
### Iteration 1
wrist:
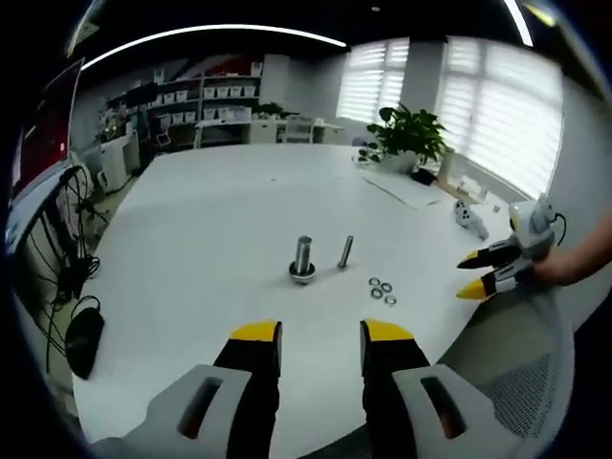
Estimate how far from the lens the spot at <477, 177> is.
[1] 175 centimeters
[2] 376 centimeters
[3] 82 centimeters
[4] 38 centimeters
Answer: 1
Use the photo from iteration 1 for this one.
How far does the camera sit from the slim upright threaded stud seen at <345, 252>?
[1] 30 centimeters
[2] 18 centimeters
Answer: 1

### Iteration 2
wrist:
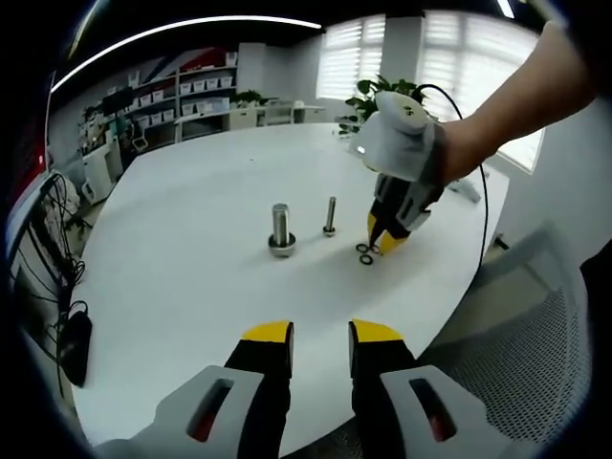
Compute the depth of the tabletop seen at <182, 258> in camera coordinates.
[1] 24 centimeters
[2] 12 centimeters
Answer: 1
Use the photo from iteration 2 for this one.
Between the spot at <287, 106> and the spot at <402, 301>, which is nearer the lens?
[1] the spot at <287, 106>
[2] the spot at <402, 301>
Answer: 2
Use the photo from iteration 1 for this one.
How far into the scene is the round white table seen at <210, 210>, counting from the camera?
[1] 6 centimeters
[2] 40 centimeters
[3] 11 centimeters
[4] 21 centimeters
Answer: 2
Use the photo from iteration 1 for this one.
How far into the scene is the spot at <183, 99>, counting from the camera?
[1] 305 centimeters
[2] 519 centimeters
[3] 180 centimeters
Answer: 1
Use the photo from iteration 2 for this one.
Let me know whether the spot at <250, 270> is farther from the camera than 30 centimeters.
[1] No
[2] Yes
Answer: 1
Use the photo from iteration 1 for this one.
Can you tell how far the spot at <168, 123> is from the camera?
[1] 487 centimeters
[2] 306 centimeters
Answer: 2
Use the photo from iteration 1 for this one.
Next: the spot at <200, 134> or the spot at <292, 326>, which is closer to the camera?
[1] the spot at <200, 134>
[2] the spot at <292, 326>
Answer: 2
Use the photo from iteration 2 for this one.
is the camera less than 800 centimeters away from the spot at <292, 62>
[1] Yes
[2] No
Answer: 1
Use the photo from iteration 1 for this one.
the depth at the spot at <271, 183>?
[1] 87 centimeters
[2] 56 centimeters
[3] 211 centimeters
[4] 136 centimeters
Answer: 2
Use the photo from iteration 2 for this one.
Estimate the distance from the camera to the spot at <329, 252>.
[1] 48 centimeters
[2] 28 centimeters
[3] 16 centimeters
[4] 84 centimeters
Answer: 2
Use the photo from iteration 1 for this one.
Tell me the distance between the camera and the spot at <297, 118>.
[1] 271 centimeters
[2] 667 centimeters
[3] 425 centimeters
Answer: 1
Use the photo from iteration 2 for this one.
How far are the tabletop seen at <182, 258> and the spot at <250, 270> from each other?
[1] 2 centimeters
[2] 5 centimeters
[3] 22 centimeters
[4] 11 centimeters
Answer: 4
